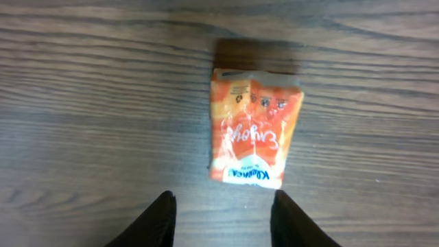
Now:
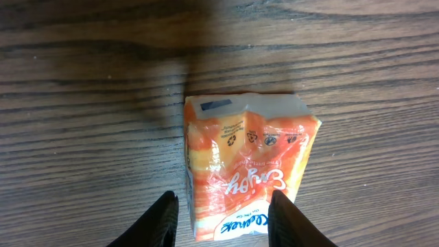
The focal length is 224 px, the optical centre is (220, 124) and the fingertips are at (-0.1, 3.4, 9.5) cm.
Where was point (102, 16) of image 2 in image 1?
[214, 9]
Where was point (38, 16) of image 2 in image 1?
[177, 4]
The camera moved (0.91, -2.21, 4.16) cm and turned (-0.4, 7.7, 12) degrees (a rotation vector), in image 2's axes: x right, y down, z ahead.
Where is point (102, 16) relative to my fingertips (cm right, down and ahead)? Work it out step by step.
Match in image 1: (214, 9)
Lens distortion: small
Without the rotation = (214, 9) rotated by (0.4, -7.7, -12) degrees = (159, 12)
Shift in x = 159 − 102 = 57 px
Pixels from centre = 159 − 220 = -61 px
Depth = (focal length × move right − pixels from centre × move ahead) ÷ shift = (224 × 0.91 − (-61) × 4.16) ÷ 57 = (203.84 − (-253.76)) ÷ 57 = 457.6 ÷ 57 = 8.0 cm
Right of the camera = (x − centre x) × depth ÷ focal length = (102 − 220) × 8.0 ÷ 224 = -4.2 cm
Down from the camera = (y − centre y) × depth ÷ focal length = (16 − 124) × 8.0 ÷ 224 = -3.9 cm
Offset = (right, down, depth) − fingertips = (-4.2, -3.9, 8.0) − (-0.1, 3.4, 9.5) = (-4.1, -7.3, -1.5) cm
Would closing now pinch that exact spot? no
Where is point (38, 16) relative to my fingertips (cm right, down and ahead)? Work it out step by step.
Match in image 1: (177, 4)
Lens distortion: small
Without the rotation = (177, 4) rotated by (0.4, -7.7, -12) degrees = (119, 12)
Shift in x = 119 − 38 = 81 px
Pixels from centre = 119 − 220 = -101 px
Depth = (focal length × move right − pixels from centre × move ahead) ÷ shift = (224 × 0.91 − (-101) × 4.16) ÷ 81 = (203.84 − (-420.16)) ÷ 81 = 624 ÷ 81 = 7.7 cm
Right of the camera = (x − centre x) × depth ÷ focal length = (38 − 220) × 7.7 ÷ 224 = -6.3 cm
Down from the camera = (y − centre y) × depth ÷ focal length = (16 − 124) × 7.7 ÷ 224 = -3.7 cm
Offset = (right, down, depth) − fingertips = (-6.3, -3.7, 7.7) − (-0.1, 3.4, 9.5) = (-6.2, -7.1, -1.8) cm
Would closing now pinch that exact spot? no
